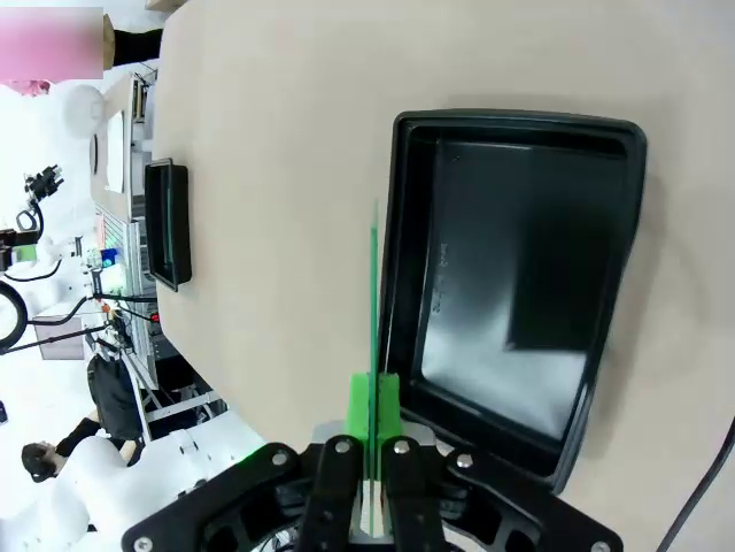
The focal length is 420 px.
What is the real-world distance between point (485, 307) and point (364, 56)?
19.8cm

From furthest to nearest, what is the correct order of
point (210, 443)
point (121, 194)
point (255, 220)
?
point (121, 194) → point (210, 443) → point (255, 220)

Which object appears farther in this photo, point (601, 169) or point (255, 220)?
point (255, 220)

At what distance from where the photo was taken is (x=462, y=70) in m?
0.22

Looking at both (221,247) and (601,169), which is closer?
(601,169)

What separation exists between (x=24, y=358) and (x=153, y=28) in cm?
267.0

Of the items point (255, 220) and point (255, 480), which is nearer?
point (255, 480)

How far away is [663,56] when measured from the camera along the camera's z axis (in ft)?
0.45

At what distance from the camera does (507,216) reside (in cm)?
21.8

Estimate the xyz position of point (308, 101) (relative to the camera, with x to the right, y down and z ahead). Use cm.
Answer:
(-5.0, -15.6, 32.0)

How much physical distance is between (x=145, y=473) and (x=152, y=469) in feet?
0.05

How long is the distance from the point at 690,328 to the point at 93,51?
104.03 inches

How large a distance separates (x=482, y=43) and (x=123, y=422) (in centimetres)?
199.6

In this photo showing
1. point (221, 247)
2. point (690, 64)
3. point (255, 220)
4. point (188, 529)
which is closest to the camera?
point (188, 529)

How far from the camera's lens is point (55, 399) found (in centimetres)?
229.9

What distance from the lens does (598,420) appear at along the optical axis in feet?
0.64

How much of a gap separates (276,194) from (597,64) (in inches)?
11.54

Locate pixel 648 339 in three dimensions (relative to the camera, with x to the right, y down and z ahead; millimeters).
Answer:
(140, 26, 170)

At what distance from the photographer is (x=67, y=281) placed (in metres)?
1.38

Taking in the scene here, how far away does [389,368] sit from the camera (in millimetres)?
265

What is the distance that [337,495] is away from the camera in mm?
84

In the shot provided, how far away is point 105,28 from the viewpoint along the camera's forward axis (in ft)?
5.30

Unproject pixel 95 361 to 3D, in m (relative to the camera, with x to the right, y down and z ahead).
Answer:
(-1.293, 0.353, 1.632)
